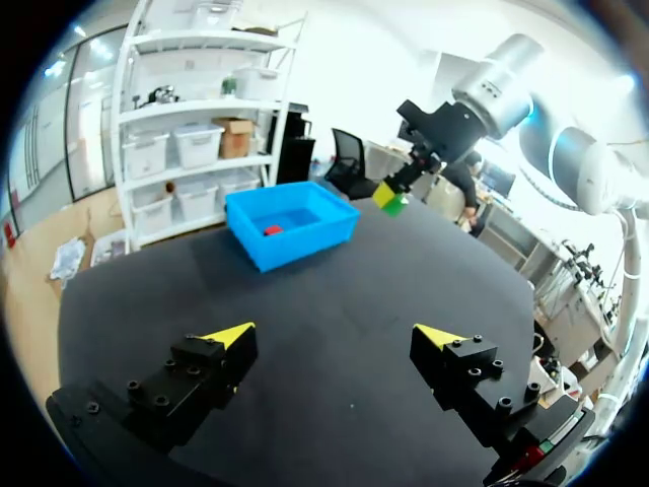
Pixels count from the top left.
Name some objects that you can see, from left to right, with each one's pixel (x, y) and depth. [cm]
white metal shelf: [173, 172], 94.5 cm
white metal shelf: [179, 225], 118.6 cm
clear plastic storage box: [196, 195], 117.4 cm
clear plastic storage box: [198, 145], 95.2 cm
clear plastic storage box: [229, 181], 140.2 cm
cardboard box: [235, 141], 115.4 cm
clear plastic storage box: [251, 82], 96.8 cm
blue plastic bin: [277, 226], 39.6 cm
black office chair: [347, 174], 175.2 cm
computer monitor: [500, 181], 208.8 cm

